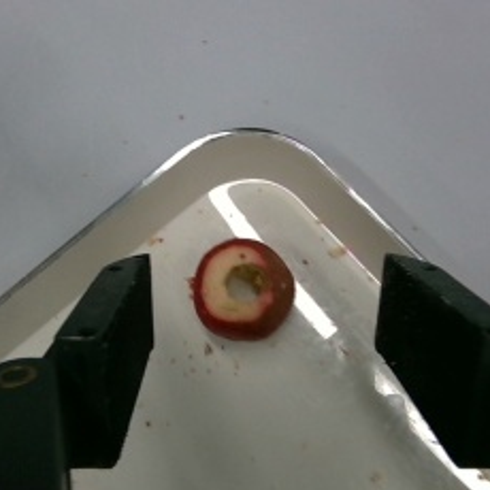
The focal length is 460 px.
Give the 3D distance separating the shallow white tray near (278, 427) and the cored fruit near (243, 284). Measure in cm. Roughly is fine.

4 cm

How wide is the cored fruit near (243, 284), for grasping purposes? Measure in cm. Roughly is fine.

3 cm

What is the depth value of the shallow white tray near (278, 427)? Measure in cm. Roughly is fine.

13 cm

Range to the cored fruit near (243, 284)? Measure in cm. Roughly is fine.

13 cm

